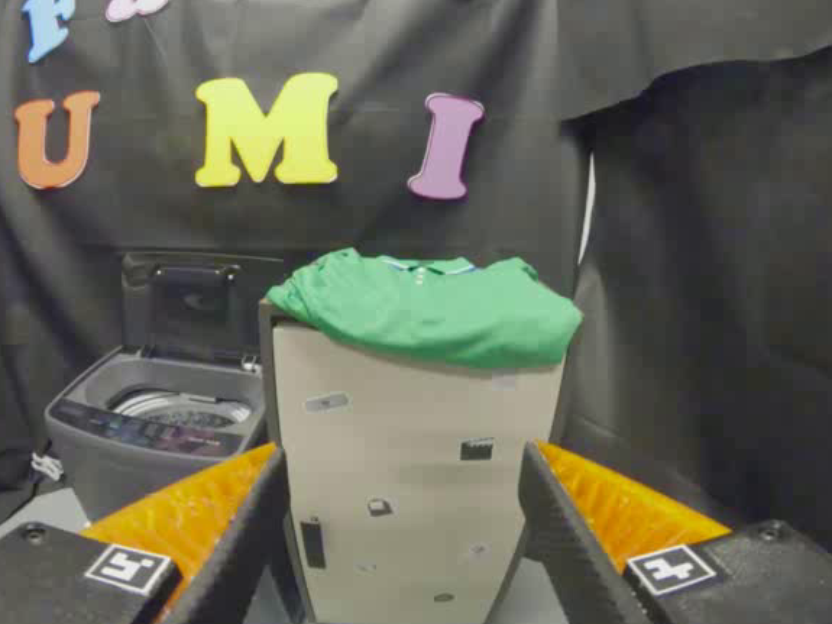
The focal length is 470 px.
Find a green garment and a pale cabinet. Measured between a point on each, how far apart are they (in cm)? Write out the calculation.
Green garment: at (430, 304), depth ≈ 54.5 cm
Pale cabinet: at (405, 497), depth ≈ 56.6 cm
Difference in the image plane ≈ 31.2 cm
Depth difference = 56.6 - 54.5 = 2.1 cm
Straight-line distance = √(difference in the image plane² + depth difference²) = √(31.2² + 2.1²) = 31.3 cm
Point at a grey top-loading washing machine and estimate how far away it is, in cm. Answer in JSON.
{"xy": [154, 437], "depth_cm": 55.2}
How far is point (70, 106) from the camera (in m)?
0.952
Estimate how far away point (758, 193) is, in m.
0.511
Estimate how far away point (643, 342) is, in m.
0.849
